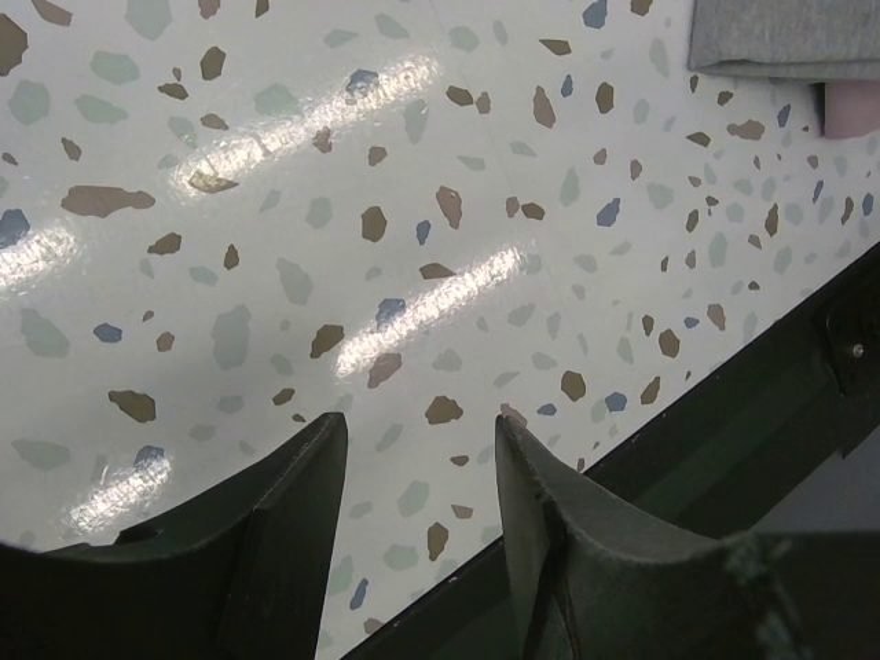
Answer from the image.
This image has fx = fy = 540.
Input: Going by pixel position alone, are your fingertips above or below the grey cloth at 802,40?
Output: below
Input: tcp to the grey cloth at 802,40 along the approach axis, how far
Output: 0.250 m
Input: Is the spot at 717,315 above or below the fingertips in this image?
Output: above
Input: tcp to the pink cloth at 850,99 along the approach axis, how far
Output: 0.237 m
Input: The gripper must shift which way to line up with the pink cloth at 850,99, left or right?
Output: right
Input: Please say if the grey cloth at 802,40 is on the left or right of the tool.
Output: right
